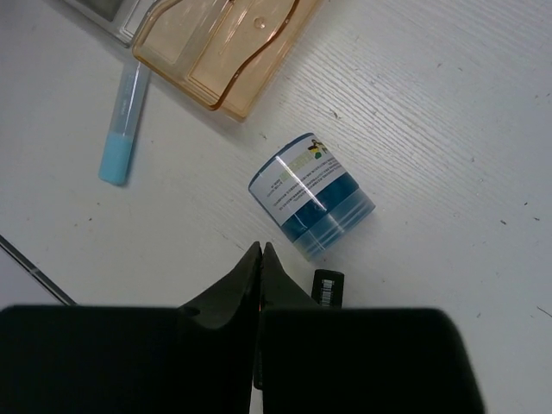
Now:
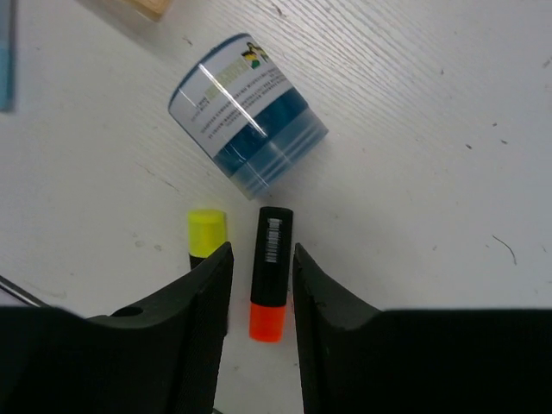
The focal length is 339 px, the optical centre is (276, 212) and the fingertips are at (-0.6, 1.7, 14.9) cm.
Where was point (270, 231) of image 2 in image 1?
[323, 291]
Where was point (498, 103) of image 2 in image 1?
[526, 186]
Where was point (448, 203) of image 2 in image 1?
[487, 272]
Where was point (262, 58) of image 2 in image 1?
[323, 150]
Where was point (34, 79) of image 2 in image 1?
[145, 163]
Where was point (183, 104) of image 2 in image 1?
[261, 184]
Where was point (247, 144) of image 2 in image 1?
[309, 215]
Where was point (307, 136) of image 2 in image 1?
[358, 210]
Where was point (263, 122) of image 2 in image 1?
[323, 199]
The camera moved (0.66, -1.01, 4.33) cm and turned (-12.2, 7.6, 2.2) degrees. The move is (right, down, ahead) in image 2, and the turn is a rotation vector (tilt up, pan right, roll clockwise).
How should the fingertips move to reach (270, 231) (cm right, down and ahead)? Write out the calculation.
Same point in image 1: (323, 291)
Lens distortion: small
With the camera's turn undone = (323, 291) rotated by (12.2, -7.6, -2.2) degrees = (278, 216)
Parallax in y = 216 − 231 = -15 px
Pixels from centre = 216 − 212 = 4 px
Depth = (focal length × move down − pixels from centre × move ahead) ÷ parallax = (339 × (-1.01) − 4 × 4.33) ÷ (-15) = (-342.39 − 17.32) ÷ (-15) = -359.71 ÷ (-15) = 24.0 cm
Right of the camera = (x − centre x) × depth ÷ focal length = (270 − 276) × 24.0 ÷ 339 = -0.4 cm
Down from the camera = (y − centre y) × depth ÷ focal length = (231 − 212) × 24.0 ÷ 339 = 1.3 cm
Offset = (right, down, depth) − fingertips = (-0.4, 1.3, 24.0) − (-0.6, 1.7, 14.9) = (0.2, -0.4, 9.1) cm
Between the fingers? no
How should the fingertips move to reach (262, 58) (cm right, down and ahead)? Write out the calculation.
Same point in image 1: (323, 150)
Lens distortion: small
With the camera's turn undone = (323, 150) rotated by (12.2, -7.6, -2.2) degrees = (275, 71)
Parallax in x = 275 − 262 = 13 px
Pixels from centre = 275 − 276 = -1 px
Depth = (focal length × move right − pixels from centre × move ahead) ÷ parallax = (339 × 0.66 − (-1) × 4.33) ÷ 13 = (223.74 − (-4.33)) ÷ 13 = 228.07 ÷ 13 = 17.5 cm
Right of the camera = (x − centre x) × depth ÷ focal length = (262 − 276) × 17.5 ÷ 339 = -0.7 cm
Down from the camera = (y − centre y) × depth ÷ focal length = (58 − 212) × 17.5 ÷ 339 = -7.9 cm
Offset = (right, down, depth) − fingertips = (-0.7, -7.9, 17.5) − (-0.6, 1.7, 14.9) = (-0.1, -9.6, 2.6) cm
Between the fingers? no
